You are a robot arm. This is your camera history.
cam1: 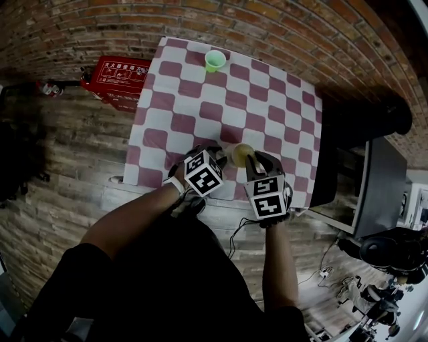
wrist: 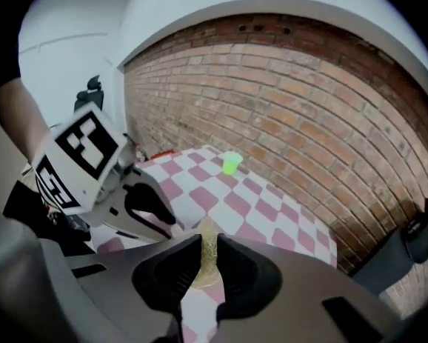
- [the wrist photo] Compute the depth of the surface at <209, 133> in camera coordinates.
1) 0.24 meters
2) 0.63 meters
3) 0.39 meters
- 2
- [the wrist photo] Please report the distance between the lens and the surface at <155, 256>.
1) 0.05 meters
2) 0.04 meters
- 1
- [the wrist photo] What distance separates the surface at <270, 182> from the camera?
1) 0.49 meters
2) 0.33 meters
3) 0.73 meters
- 1
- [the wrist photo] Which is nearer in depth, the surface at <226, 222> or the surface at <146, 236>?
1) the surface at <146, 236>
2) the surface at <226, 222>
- 1
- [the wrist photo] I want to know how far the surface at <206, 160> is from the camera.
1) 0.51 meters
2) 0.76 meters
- 1
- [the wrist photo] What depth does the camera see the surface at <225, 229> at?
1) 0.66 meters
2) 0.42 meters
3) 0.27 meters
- 3
